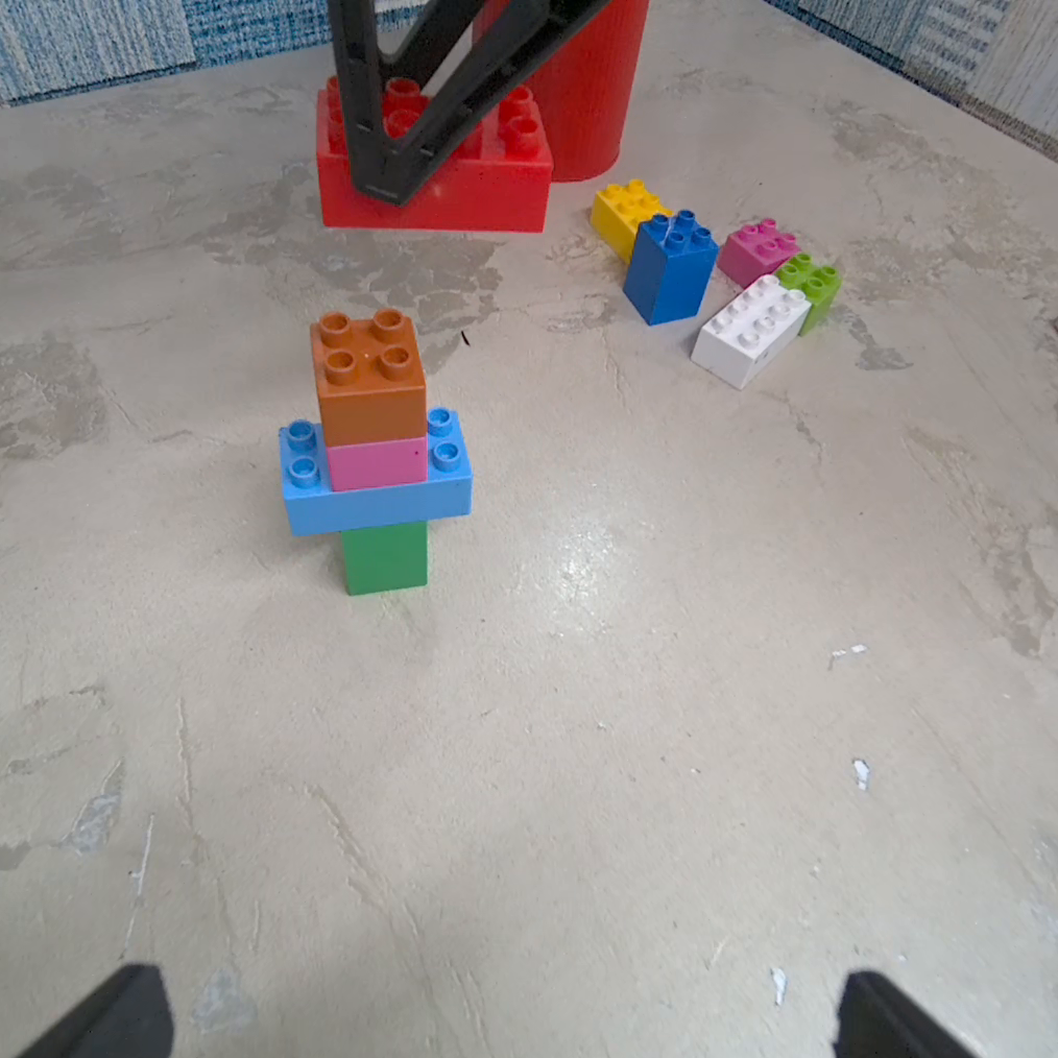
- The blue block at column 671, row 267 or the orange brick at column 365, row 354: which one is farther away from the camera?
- the blue block
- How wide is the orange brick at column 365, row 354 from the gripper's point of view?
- 30 millimeters
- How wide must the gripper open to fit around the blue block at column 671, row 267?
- 41 millimeters
